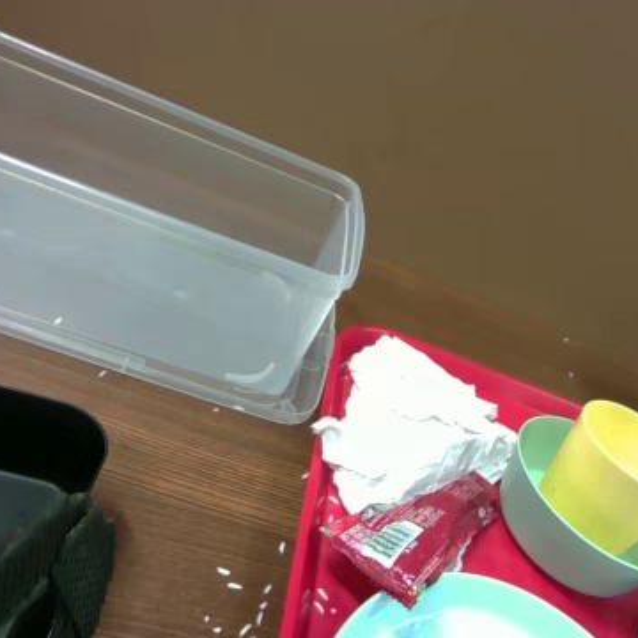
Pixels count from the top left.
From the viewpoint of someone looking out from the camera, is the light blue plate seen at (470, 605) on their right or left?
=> Right
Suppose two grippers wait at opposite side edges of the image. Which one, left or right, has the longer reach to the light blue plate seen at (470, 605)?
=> Left
